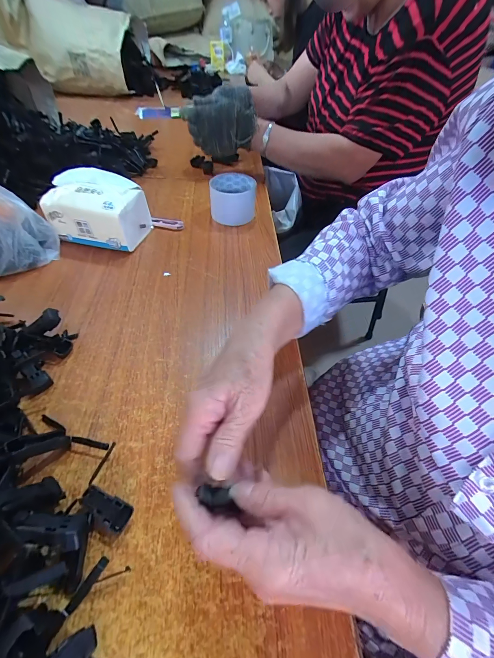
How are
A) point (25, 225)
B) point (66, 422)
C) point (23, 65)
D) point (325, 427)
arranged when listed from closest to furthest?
point (66, 422), point (325, 427), point (25, 225), point (23, 65)

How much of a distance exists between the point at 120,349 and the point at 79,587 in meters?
0.219

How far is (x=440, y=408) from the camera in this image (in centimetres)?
21.0

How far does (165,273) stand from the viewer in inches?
17.45

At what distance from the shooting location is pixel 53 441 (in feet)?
0.848

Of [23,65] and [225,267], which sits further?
[23,65]

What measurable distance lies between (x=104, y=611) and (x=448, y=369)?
304 millimetres

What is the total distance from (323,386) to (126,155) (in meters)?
0.631

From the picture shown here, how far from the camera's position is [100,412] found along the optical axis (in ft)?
0.994

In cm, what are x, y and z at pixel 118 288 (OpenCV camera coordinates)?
(-18.9, -6.0, 42.2)

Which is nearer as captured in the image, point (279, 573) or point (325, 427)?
point (279, 573)

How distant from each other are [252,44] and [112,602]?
6.135 ft

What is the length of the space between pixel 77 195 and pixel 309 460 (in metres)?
0.472

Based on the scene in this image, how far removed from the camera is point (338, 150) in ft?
1.821

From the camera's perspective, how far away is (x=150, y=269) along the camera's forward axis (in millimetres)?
446

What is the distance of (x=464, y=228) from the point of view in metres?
0.197

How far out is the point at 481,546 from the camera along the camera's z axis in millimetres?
217

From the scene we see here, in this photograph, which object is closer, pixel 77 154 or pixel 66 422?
pixel 66 422

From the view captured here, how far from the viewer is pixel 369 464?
0.311 metres

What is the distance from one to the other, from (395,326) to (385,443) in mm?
926

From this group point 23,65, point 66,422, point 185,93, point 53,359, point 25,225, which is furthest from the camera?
point 185,93

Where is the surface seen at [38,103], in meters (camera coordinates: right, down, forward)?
(-0.531, -0.573, 0.735)

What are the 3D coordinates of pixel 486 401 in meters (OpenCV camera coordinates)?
(0.166, 0.050, 0.199)
